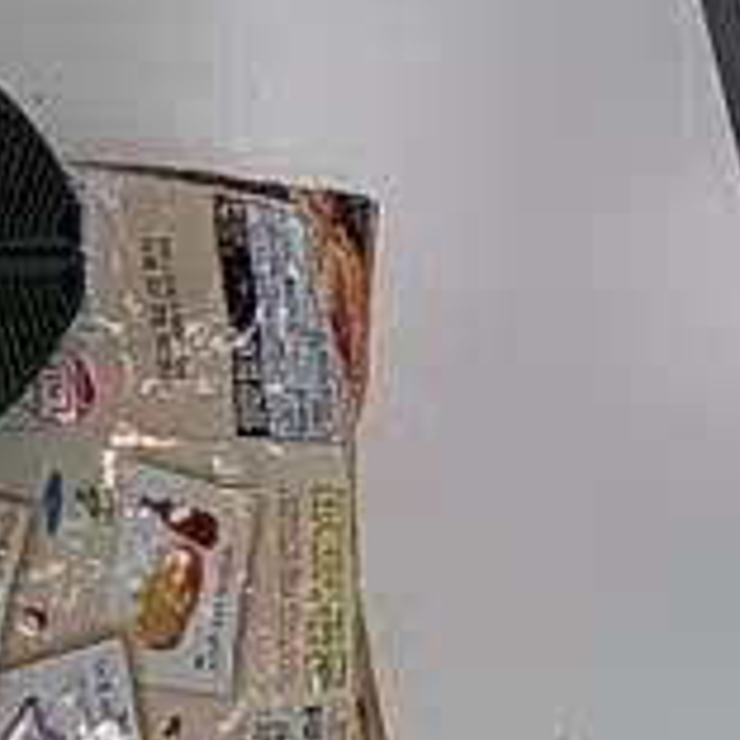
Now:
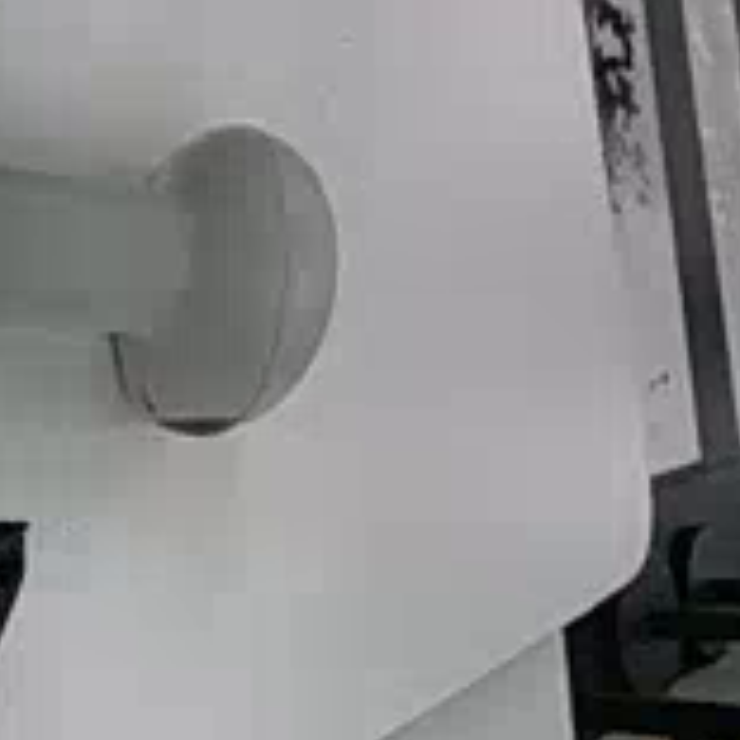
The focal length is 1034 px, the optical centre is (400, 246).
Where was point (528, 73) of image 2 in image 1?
out of view
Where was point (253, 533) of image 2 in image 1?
out of view
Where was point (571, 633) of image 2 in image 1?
out of view
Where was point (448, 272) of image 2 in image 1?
out of view
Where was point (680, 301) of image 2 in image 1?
out of view
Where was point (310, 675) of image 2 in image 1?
out of view
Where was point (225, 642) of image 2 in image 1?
out of view
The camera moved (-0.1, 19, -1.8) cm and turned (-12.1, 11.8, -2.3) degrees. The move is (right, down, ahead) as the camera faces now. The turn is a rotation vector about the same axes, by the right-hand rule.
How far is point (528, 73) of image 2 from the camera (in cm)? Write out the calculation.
In image 1: out of view, so can't triangulate
Depth ~ 48.1 cm
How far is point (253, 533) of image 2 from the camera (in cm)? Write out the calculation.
In image 1: out of view, so can't triangulate
Depth ~ 29.6 cm
